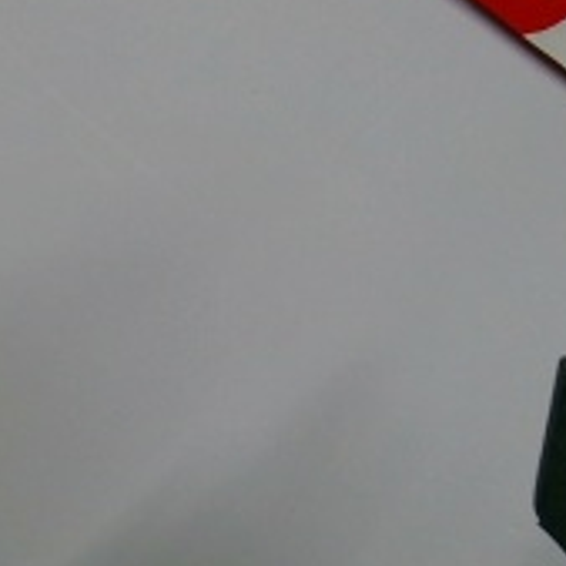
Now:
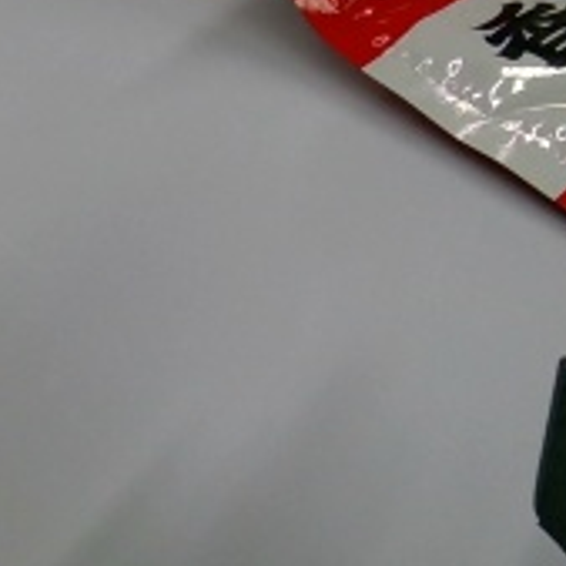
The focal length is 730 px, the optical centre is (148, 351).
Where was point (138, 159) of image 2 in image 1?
[308, 99]
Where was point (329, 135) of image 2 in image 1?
[487, 94]
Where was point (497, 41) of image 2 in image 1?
out of view
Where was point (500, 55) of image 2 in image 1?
out of view
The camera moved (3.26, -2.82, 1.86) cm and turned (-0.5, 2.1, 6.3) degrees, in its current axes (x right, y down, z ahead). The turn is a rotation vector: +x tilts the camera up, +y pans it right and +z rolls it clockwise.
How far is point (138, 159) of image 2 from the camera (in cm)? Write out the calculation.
In image 1: (308, 99)
Lens distortion: small
Corrected for the turn = (308, 99) rotated by (0.5, -2.1, -6.3) degrees = (252, 79)
Shift in x = 252 − 138 = 114 px
Pixels from centre = 252 − 148 = 104 px
Depth = (focal length × move right − pixels from centre × move ahead) / shift = (730 × 3.26 − 104 × 1.86) / 114 = (2379.8 − 193.44) / 114 = 2186.36 / 114 = 19.2 cm
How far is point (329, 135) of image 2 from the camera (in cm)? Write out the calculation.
In image 1: (487, 94)
Lens distortion: small
Corrected for the turn = (487, 94) rotated by (0.5, -2.1, -6.3) degrees = (426, 57)
Shift in x = 426 − 329 = 97 px
Pixels from centre = 426 − 148 = 278 px
Depth = (focal length × move right − pixels from centre × move ahead) / shift = (730 × 3.26 − 278 × 1.86) / 97 = (2379.8 − 517.08) / 97 = 1862.72 / 97 = 19.2 cm
